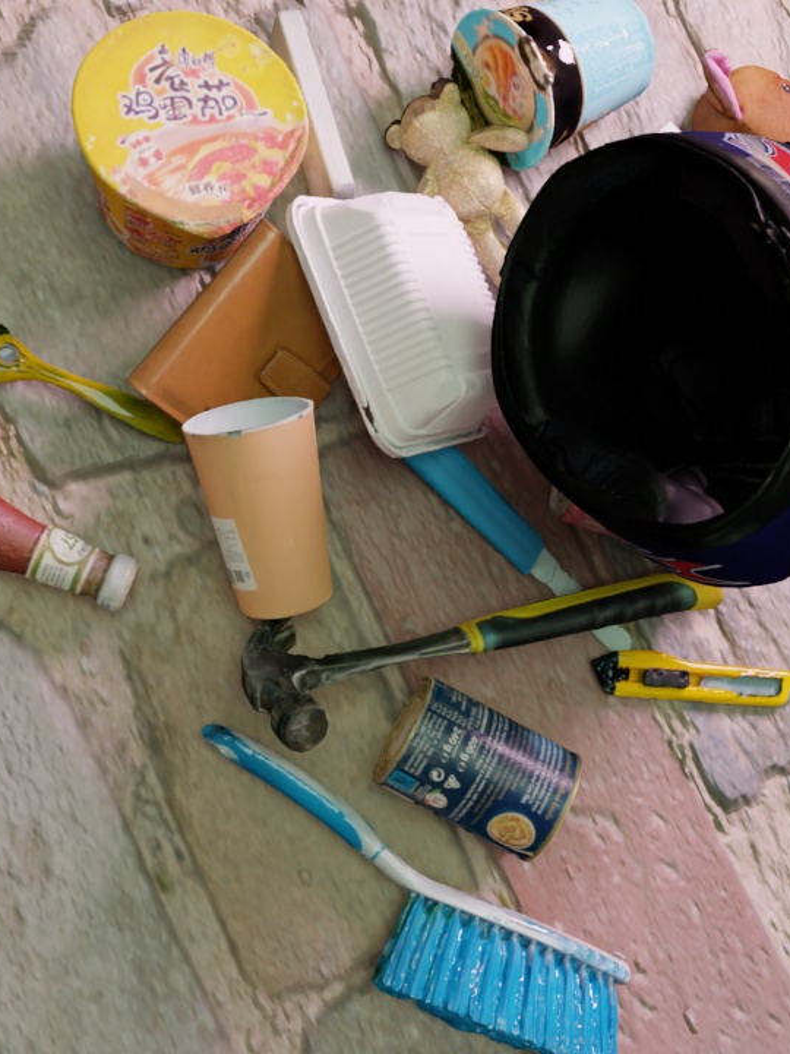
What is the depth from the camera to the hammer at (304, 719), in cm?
84.9
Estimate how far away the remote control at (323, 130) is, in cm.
90.8
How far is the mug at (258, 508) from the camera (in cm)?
81.6
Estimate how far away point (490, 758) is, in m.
0.799
